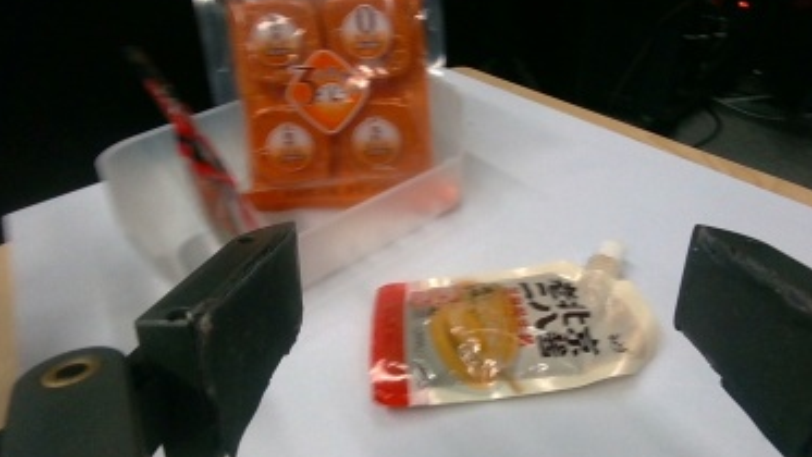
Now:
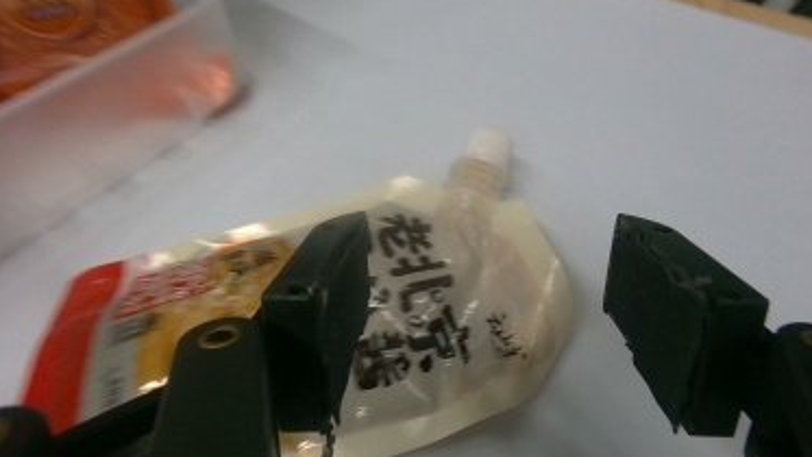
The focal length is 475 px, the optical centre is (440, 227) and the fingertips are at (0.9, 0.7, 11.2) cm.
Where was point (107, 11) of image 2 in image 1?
[404, 154]
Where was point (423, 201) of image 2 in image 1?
[572, 274]
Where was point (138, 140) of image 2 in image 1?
[404, 223]
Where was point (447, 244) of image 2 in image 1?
[586, 297]
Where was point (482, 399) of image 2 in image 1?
[605, 371]
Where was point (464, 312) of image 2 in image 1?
[595, 331]
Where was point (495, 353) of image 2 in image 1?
[612, 351]
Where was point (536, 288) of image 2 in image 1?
[637, 324]
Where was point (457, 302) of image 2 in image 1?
[591, 325]
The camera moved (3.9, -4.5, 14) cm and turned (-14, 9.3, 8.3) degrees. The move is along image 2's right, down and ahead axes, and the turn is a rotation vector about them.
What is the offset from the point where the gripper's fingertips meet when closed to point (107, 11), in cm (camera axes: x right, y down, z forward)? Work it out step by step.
Same point in image 1: (404, 154)
Lens distortion: small
Corrected for the turn = (404, 154) rotated by (14, -9.3, -8.3) degrees = (299, 37)
Shift in x = 299 - 107 = 192 px
Pixels from centre = 299 - 440 = -141 px
Depth = (focal length * move right - pixels from centre * move ahead) / shift = (475 * 3.9 - (-141) * 14) / 192 = (1852.5 - (-1974)) / 192 = 3826.5 / 192 = 19.9 cm
Right of the camera: about -14.1 cm
Down from the camera: about -9.2 cm
Offset = (right, down, depth) - fingertips = (-14.1, -9.2, 19.9) - (0.9, 0.7, 11.2) = (-15.0, -9.9, 8.7) cm
Between the fingers? no
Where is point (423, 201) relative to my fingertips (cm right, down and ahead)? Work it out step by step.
Same point in image 1: (572, 274)
Lens distortion: small
Corrected for the turn = (572, 274) rotated by (14, -9.3, -8.3) degrees = (490, 144)
Shift in x = 490 - 423 = 67 px
Pixels from centre = 490 - 440 = 50 px
Depth = (focal length * move right - pixels from centre * move ahead) / shift = (475 * 3.9 - 50 * 14) / 67 = (1852.5 - 700) / 67 = 1152.5 / 67 = 17.2 cm
Right of the camera = (x - centre x) * depth / focal length = (423 - 440) * 17.2 / 475 = -0.6 cm
Down from the camera = (y - centre y) * depth / focal length = (201 - 227) * 17.2 / 475 = -0.9 cm
Offset = (right, down, depth) - fingertips = (-0.6, -0.9, 17.2) - (0.9, 0.7, 11.2) = (-1.5, -1.6, 6.0) cm
Between the fingers? no
